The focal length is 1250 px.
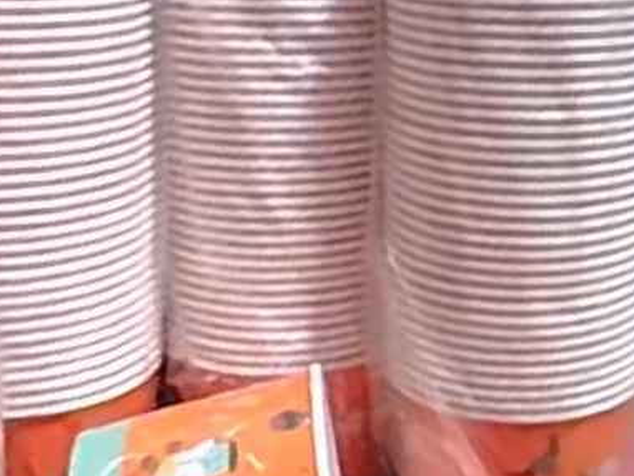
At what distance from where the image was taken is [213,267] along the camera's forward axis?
0.78 meters

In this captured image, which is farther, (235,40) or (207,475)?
(235,40)

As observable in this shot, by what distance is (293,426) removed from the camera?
2.236 ft

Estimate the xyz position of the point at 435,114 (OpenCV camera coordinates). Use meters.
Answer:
(0.067, -0.070, 0.702)

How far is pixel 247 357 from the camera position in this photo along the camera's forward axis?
0.79 meters

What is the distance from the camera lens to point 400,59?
2.345 feet

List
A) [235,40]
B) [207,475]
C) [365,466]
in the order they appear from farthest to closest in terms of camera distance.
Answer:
[365,466], [235,40], [207,475]

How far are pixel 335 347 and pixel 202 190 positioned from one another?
0.13 m

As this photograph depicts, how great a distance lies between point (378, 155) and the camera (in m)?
0.73

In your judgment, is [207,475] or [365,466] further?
[365,466]

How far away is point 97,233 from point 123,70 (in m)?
0.10

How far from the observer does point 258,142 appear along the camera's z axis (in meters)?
0.76

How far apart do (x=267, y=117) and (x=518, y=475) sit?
0.26 metres

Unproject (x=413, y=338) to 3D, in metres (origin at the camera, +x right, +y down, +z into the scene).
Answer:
(0.056, 0.059, 0.731)

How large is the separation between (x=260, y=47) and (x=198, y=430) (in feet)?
0.73

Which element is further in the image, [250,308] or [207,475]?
[250,308]

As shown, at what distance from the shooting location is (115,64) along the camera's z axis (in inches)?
29.29

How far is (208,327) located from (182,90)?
0.482 ft

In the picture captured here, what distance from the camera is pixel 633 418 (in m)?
0.75

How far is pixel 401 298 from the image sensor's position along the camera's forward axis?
2.401ft

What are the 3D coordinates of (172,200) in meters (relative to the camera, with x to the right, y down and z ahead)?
(-0.088, -0.023, 0.781)

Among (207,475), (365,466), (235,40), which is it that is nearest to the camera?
(207,475)

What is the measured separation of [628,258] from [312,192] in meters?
0.19
